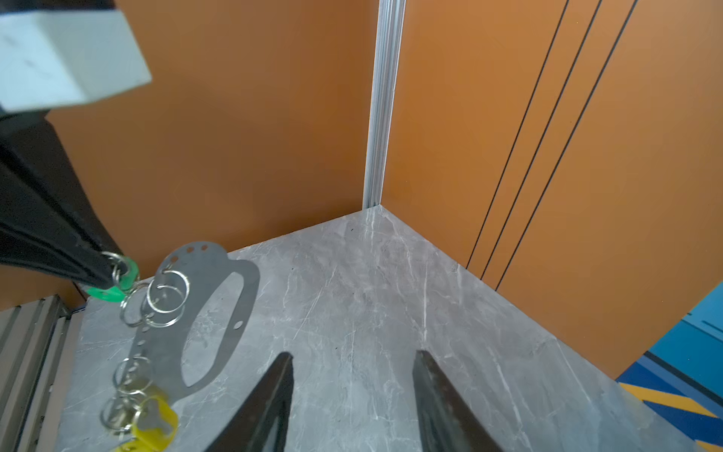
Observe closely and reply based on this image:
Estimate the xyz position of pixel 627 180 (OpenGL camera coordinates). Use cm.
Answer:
(37.0, 4.7, -34.1)

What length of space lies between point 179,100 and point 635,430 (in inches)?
33.28

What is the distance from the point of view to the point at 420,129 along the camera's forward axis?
0.610 meters

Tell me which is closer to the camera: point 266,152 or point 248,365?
point 248,365

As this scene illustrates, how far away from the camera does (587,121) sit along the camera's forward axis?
35.9 cm

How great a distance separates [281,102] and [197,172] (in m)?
0.219

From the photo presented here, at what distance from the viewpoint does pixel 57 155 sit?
0.118 metres

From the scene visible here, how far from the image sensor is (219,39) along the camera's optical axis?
0.440 meters

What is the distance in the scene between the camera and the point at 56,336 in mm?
422

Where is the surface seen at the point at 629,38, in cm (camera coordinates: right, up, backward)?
(33.9, 20.5, -31.0)

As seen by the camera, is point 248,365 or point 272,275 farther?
point 272,275

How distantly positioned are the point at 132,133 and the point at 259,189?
0.786 feet

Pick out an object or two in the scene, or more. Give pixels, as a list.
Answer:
- flat grey plate (207, 313)
- yellow tag (156, 426)

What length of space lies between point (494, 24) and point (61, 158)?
1.829 feet

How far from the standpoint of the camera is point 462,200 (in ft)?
1.840

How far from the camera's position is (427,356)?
9.0cm

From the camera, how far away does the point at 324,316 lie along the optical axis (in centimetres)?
47.0

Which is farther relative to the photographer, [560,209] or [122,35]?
[560,209]
